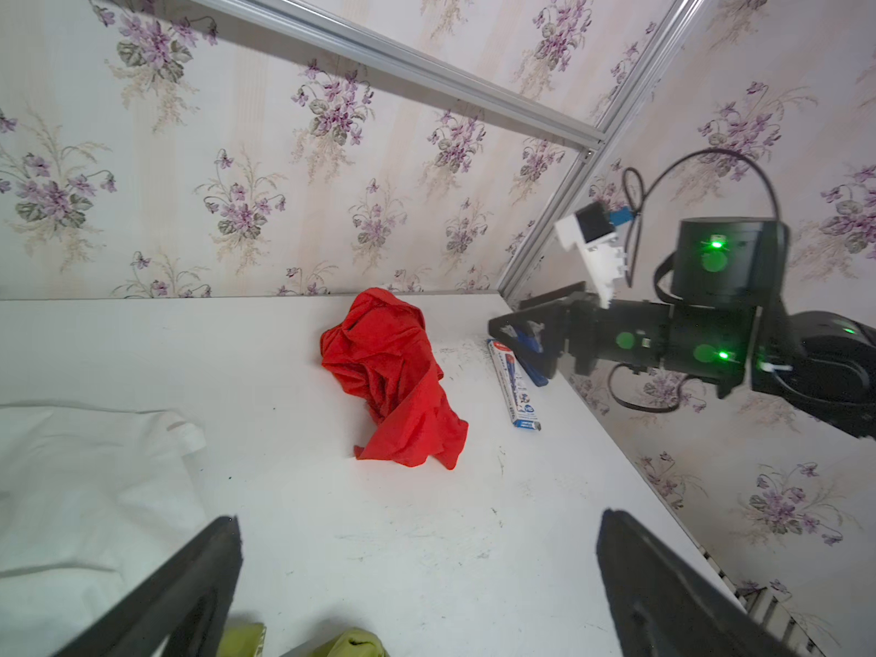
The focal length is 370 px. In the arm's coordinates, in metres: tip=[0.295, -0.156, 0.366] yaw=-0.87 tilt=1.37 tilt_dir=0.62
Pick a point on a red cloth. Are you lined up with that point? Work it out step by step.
Red cloth: at (393, 381)
Going straight down, the gripper lands: below the picture
Offset right in the picture ~ 0.070 m
Offset up in the picture ~ 0.317 m
Picture right, in the arm's axes = (cos(yaw), sin(yaw)) = (cos(-0.87), sin(-0.87)) = (0.645, -0.764)
Picture up, in the arm's axes = (-sin(yaw), cos(yaw)) = (0.764, 0.645)
Move = offset right * picture right + offset up * picture up = 0.070 * (0.645, -0.764) + 0.317 * (0.764, 0.645) = (0.287, 0.151) m
Goal = tip + move = (0.295, -0.156) + (0.287, 0.151) = (0.582, -0.005) m
Distance to move = sqrt(0.287**2 + 0.151**2) = 0.324 m
Lined up (within 0.02 m)? 0.324 >= 0.02, so no
